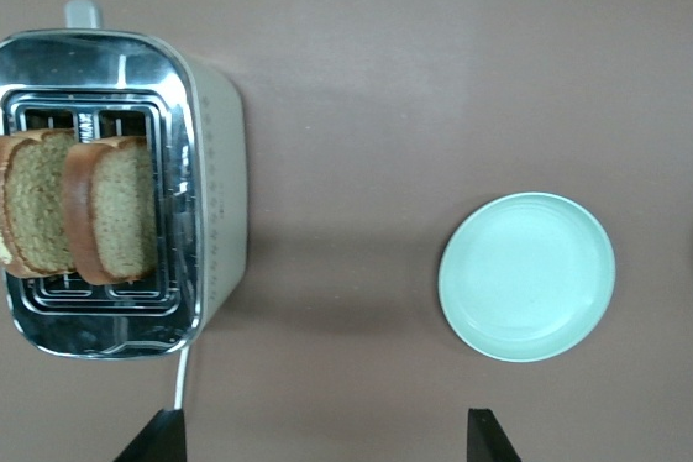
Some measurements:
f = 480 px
When the toaster is dragged toward the photo's centre, which side of it trails, left or right?
A. left B. right
A
Nudging the toaster sideways with fingers on its left side in the camera's view: toward the gripper or away from the gripper?
A. away from the gripper B. toward the gripper
B
